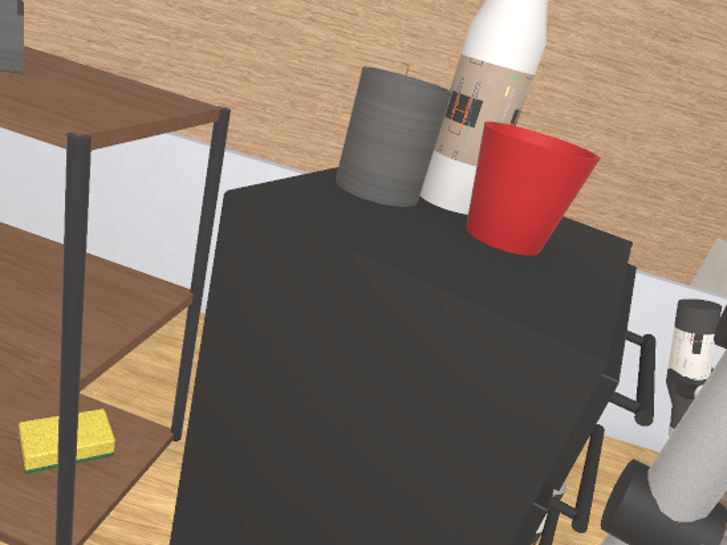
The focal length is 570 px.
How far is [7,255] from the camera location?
71.5 centimetres

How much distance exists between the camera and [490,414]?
0.325m

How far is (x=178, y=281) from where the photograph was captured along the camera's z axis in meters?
1.174

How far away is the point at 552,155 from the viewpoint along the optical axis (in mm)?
373

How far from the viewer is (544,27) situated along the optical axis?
430mm

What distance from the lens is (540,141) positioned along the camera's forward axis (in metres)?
0.446

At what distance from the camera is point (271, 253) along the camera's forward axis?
365mm

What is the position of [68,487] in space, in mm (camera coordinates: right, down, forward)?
(-302, 220, 573)

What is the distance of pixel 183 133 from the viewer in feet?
8.974

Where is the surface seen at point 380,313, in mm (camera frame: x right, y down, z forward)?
(10, 25, 340)

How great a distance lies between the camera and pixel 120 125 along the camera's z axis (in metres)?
0.489

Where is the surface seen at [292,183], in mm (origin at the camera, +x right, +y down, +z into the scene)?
(-53, -66, 428)
